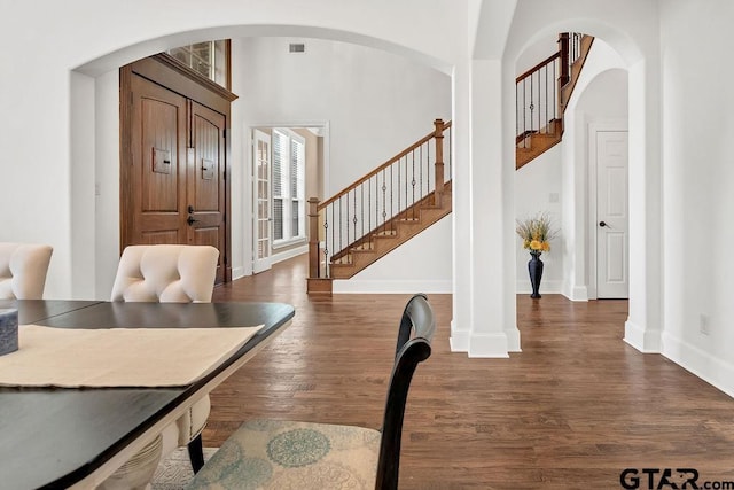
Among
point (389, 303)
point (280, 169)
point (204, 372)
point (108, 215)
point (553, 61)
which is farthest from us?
point (280, 169)

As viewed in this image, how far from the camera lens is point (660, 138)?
12.2ft

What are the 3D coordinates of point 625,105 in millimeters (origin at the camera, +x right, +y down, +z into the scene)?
(2963, -1603, 5824)

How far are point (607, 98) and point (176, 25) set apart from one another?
15.2ft

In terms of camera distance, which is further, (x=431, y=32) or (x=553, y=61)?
(x=553, y=61)

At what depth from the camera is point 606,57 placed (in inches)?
193

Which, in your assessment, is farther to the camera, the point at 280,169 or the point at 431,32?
the point at 280,169

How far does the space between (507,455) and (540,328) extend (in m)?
2.54

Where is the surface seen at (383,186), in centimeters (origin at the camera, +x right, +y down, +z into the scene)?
(23, -83, 717)

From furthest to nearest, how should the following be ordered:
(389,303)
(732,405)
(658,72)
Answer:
(389,303) > (658,72) > (732,405)

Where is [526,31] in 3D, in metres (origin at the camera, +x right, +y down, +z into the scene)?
(1.19, -1.58, 3.77)

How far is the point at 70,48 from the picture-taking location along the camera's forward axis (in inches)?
146

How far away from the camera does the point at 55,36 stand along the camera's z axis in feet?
12.2

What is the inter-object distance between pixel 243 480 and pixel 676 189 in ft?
11.6

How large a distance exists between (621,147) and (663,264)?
2686 millimetres

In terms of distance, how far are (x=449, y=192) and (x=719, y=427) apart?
15.1 feet

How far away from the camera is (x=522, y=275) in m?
6.52

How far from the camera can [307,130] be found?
1308 cm

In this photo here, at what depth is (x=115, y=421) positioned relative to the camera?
2.60ft

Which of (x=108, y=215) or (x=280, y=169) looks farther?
(x=280, y=169)

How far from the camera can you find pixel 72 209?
373 centimetres

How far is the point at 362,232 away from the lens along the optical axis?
7.72 metres

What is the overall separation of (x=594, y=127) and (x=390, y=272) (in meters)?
2.99
